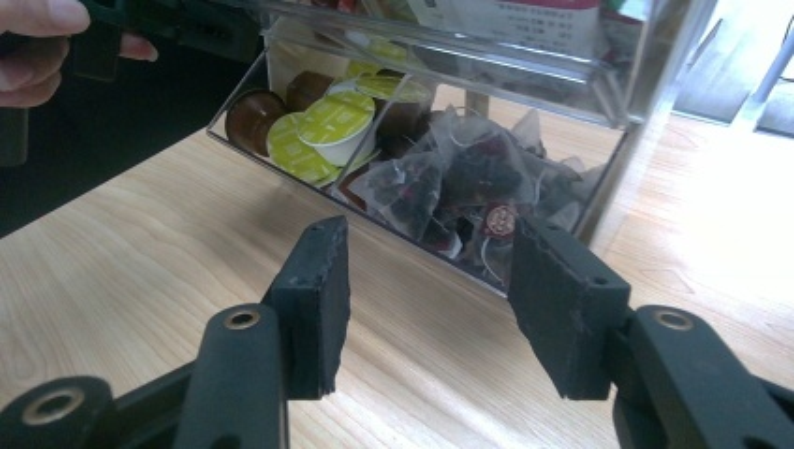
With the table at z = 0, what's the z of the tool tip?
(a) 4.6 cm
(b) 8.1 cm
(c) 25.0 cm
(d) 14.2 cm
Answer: (d) 14.2 cm
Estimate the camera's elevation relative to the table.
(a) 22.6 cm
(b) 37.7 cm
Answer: (a) 22.6 cm
